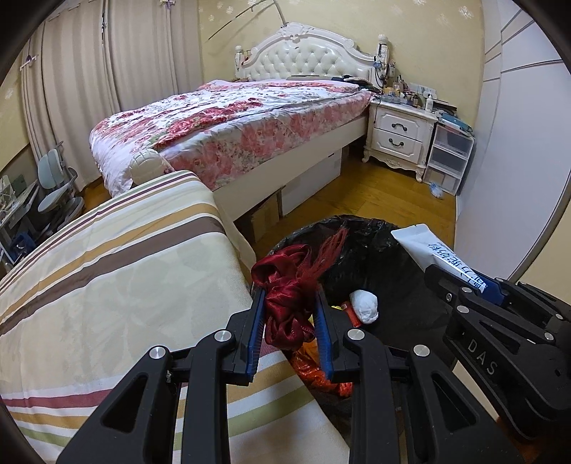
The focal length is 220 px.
<question>Which one is deeper in the image, the sachet located at 435,252 or the floral quilt located at 232,121?</question>
<answer>The floral quilt</answer>
<question>Tell me the distance from the viewpoint to the crumpled dark red ribbon located at 286,303.</question>
<answer>4 inches</answer>
<question>i need the depth for the white wad located at 364,306</question>
<answer>12 inches</answer>
<question>Looking at this photo, what's the depth of the black liner located at 375,250?</question>
<answer>12 inches</answer>
<question>How far away from the viewer does the white nightstand located at 400,136 sit?</question>
<answer>53 inches</answer>
